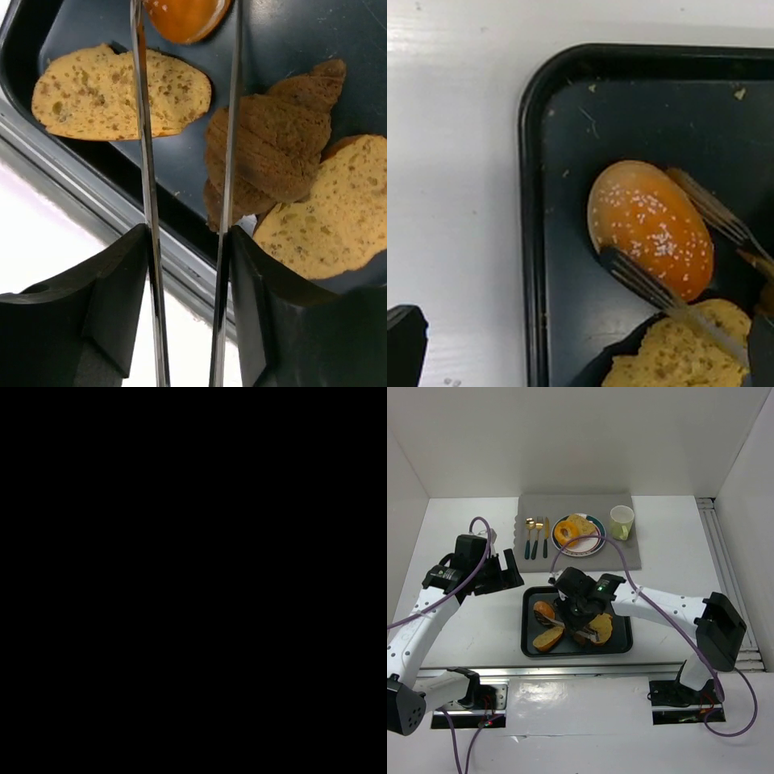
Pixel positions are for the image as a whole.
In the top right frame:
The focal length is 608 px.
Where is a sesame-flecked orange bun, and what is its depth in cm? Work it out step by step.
Position in the image: (649, 227)
Edge pixels: (592, 189), (712, 257)
Size in pixels = sqrt((712 - 592)^2 + (257 - 189)^2) = 138 px
True size: about 7.0 cm
Depth = focal length * true size / size in pixels = 608 * 7.0 / 138 = 30.8 cm
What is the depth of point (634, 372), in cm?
33.6
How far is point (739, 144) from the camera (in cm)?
34.1
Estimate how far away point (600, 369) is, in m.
0.347
